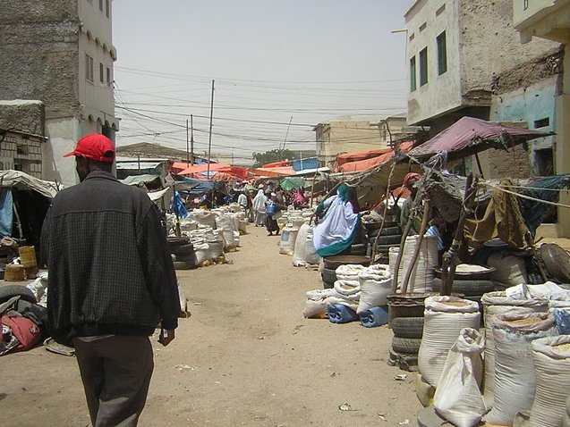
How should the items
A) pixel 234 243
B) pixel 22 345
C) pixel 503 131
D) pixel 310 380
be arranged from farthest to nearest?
1. pixel 234 243
2. pixel 503 131
3. pixel 22 345
4. pixel 310 380

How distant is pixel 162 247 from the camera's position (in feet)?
10.8

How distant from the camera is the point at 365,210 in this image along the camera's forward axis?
13.0 metres

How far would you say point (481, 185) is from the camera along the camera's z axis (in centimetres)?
658

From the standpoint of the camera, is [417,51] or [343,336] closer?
[343,336]

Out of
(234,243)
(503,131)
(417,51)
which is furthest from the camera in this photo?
(417,51)

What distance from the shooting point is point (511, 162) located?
645 inches

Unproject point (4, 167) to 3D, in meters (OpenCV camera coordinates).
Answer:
(-7.98, -1.31, 16.86)

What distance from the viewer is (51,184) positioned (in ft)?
47.8

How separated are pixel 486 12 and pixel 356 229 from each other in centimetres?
1065

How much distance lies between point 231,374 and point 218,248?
9206 millimetres

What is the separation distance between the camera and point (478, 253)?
8.05m

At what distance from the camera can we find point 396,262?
7.80 m

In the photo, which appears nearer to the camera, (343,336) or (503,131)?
(343,336)

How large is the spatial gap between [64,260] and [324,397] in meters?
3.04

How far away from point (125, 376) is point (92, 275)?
59cm

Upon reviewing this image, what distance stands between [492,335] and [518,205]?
3570mm

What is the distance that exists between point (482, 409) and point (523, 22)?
420 inches

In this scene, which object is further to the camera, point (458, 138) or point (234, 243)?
point (234, 243)

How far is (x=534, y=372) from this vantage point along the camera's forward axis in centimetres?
394

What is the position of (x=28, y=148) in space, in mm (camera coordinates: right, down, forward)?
(-8433, -2130, 19500)

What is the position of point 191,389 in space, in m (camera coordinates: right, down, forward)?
(-0.90, 1.69, 5.71)

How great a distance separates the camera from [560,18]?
37.9 feet
